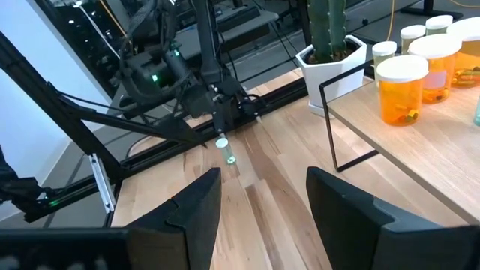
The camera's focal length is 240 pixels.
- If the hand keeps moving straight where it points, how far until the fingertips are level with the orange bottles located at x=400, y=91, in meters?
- About 0.151 m.
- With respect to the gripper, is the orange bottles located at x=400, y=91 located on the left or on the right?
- It's right for the orange bottles located at x=400, y=91.
